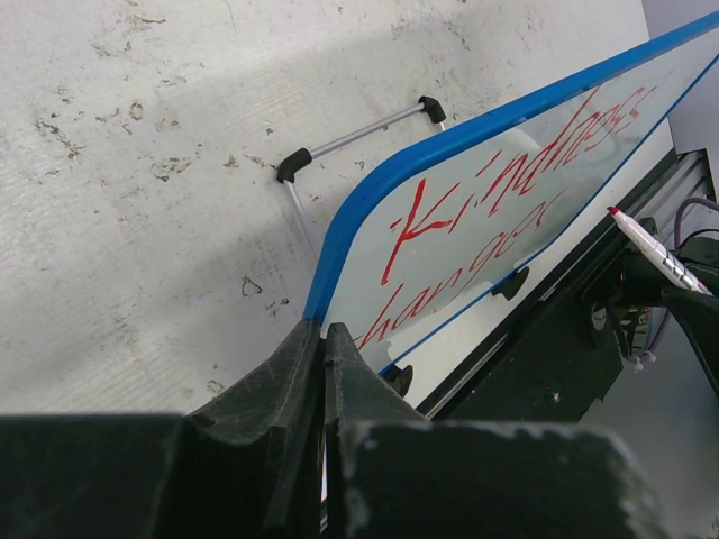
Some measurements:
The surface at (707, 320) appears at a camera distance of 27.5 cm.
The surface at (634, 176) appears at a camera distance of 60.5 cm.
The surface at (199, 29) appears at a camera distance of 26.1 cm.
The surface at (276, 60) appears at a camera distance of 29.2 cm.
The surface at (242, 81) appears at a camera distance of 27.7 cm.
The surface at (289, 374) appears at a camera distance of 9.7 cm.
